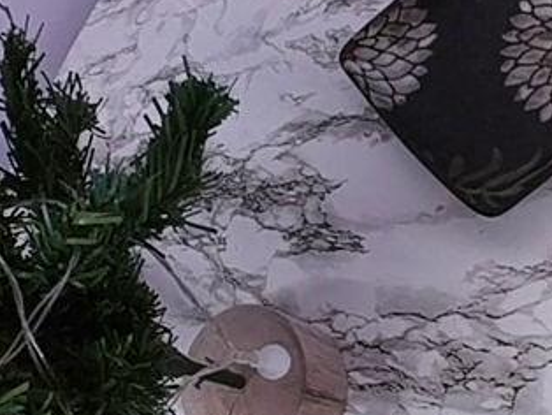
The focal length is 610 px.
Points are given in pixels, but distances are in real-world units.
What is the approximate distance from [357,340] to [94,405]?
219mm

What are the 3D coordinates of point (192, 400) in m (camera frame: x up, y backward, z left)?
(-0.120, -0.365, 0.054)

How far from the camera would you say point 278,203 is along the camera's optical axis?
1.484 ft

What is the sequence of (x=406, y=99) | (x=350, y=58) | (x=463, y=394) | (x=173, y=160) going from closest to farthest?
1. (x=173, y=160)
2. (x=463, y=394)
3. (x=406, y=99)
4. (x=350, y=58)

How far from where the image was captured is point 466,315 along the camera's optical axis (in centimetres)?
33.5

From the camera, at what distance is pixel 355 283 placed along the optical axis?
387mm

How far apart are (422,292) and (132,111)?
0.39 metres

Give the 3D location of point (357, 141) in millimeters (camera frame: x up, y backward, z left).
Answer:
(47, -433, -59)

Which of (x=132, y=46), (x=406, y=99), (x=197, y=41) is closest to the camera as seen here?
(x=406, y=99)

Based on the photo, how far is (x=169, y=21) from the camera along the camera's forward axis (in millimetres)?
652

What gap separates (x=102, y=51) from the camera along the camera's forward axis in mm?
718

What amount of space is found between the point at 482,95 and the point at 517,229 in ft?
0.31

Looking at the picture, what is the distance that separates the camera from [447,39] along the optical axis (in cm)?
40.9

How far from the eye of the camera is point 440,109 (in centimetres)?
38.8

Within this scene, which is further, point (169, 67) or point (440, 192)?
point (169, 67)

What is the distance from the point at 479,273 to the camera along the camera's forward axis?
0.34m

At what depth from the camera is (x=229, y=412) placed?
0.34 metres

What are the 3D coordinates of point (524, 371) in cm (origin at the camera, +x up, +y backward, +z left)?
(-9.1, -30.2, -13.3)

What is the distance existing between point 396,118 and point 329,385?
17.8cm

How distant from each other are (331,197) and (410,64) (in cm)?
11.1

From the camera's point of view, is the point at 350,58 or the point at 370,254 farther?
the point at 350,58

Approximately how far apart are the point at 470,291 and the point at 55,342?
23.9 centimetres

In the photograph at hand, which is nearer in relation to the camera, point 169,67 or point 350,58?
point 350,58
